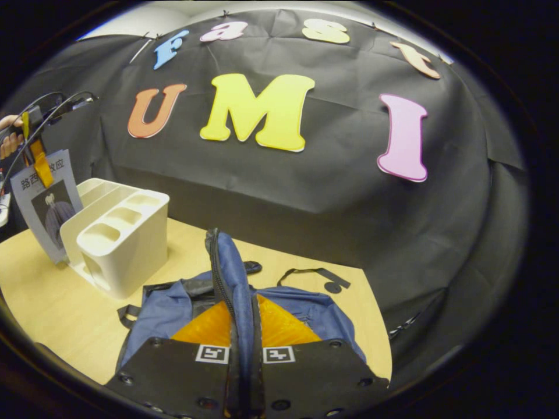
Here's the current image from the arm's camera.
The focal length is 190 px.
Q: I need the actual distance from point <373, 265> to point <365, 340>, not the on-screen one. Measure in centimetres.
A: 32.5 centimetres.
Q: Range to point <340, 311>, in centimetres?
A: 32.4 centimetres.
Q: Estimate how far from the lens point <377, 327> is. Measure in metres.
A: 0.344 metres.
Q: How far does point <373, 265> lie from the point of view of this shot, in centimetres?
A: 58.1 centimetres.
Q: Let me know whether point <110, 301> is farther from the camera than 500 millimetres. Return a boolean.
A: False
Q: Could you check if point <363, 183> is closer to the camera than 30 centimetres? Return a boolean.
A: False
